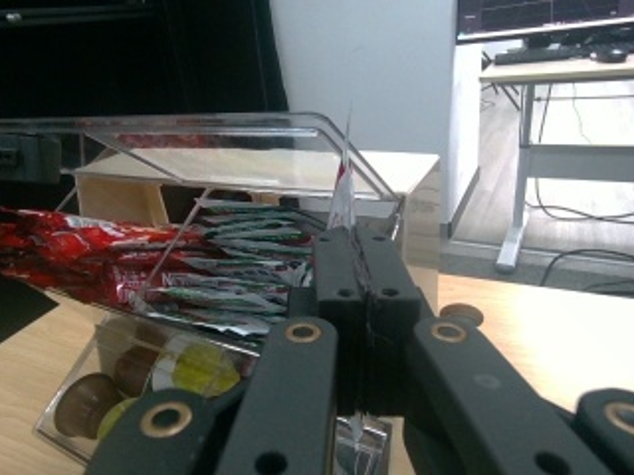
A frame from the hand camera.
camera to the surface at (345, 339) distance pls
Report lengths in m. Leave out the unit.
0.08

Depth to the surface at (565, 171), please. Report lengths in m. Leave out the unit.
1.74

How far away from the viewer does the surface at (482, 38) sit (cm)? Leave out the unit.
162

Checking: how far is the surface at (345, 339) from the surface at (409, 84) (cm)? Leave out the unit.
184

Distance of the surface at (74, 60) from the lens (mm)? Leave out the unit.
1188

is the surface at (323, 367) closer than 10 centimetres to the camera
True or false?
true

